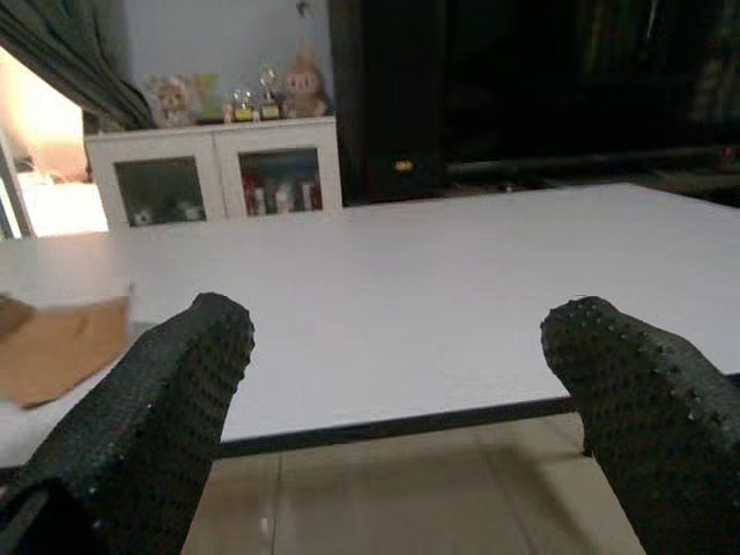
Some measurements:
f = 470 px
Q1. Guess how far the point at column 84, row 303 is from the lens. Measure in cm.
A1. About 55.5 centimeters.

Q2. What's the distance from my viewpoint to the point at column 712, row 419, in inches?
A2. About 2.4 inches.

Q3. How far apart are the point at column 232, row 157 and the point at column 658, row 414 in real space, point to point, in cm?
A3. About 135.3 centimeters.

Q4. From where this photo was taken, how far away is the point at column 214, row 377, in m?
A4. About 0.083 meters.

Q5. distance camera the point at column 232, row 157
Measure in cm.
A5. About 131.1 centimeters.

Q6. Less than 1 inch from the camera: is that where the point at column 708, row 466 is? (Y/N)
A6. N.

